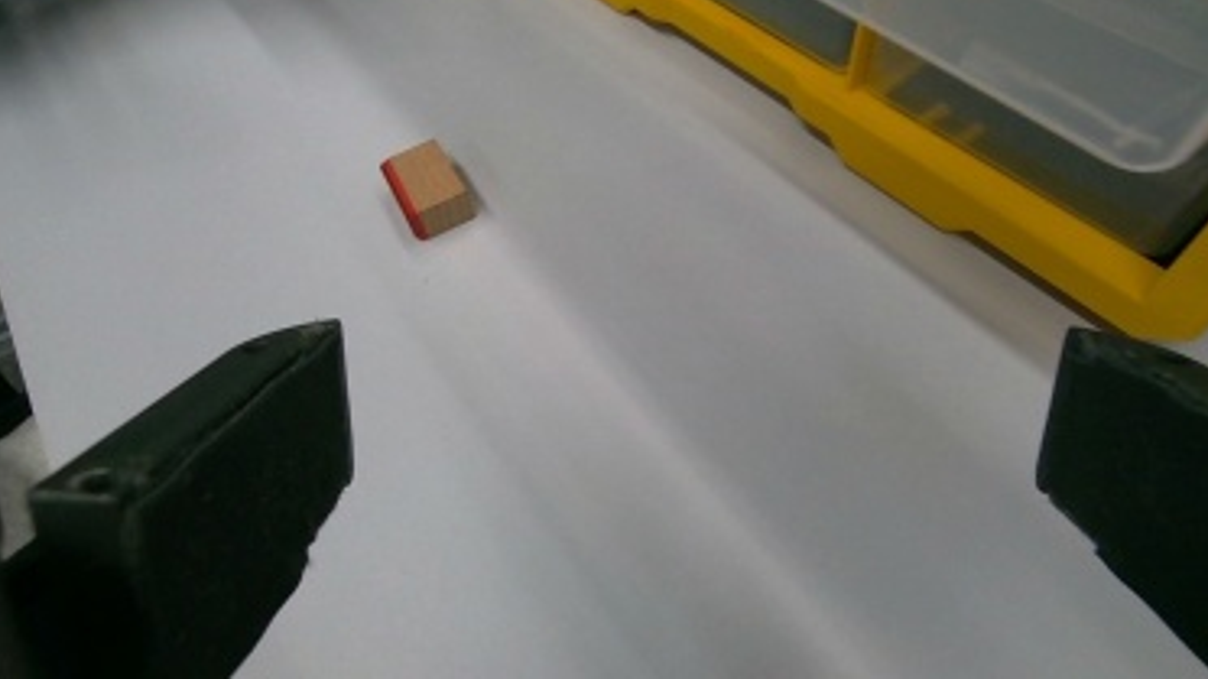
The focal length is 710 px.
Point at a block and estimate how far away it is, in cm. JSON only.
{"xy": [430, 190], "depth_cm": 26.7}
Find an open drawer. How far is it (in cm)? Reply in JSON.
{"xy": [992, 11], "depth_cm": 20.1}
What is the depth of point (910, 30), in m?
0.23
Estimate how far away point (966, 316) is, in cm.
23.7
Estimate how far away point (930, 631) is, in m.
0.18
